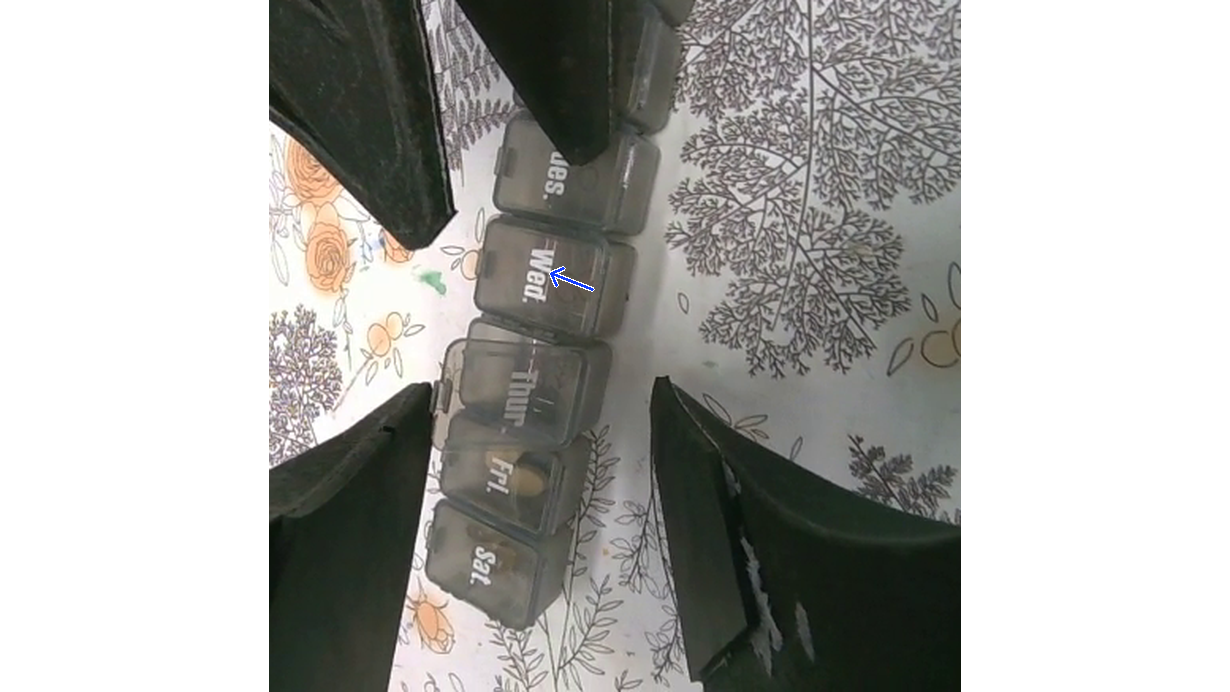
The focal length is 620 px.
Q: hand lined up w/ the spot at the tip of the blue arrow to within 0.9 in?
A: Yep
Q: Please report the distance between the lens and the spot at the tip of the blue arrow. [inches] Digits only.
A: 6.4
